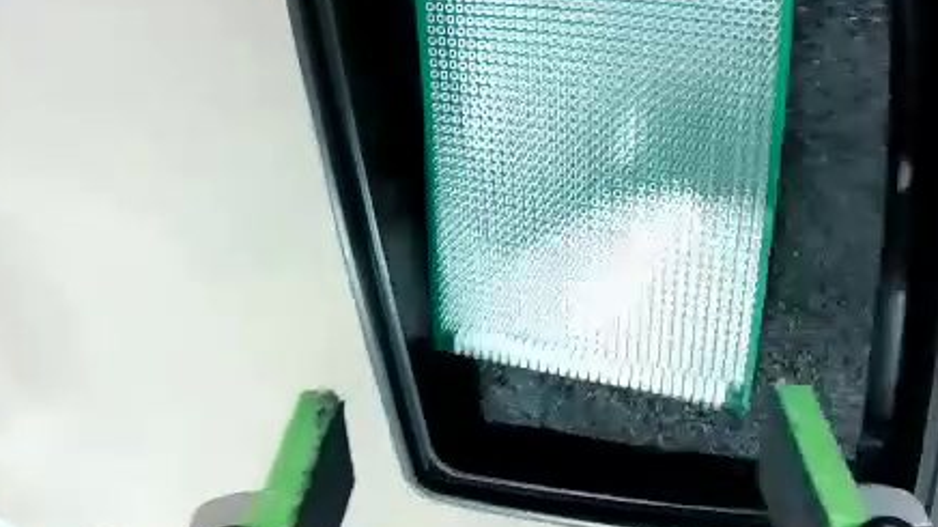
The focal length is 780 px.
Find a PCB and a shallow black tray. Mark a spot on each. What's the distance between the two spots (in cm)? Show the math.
PCB: at (603, 115), depth ≈ 16.1 cm
Shallow black tray: at (323, 74), depth ≈ 16.2 cm
Offset in the image plane ≈ 6.1 cm
Depth offset = 16.2 − 16.1 = 0.1 cm
Total distance = √(offset in the image plane² + depth offset²) = √(6.1² + 0.1²) = 6.1 cm
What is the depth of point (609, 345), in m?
0.181
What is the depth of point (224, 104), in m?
0.209
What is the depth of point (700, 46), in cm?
14.9
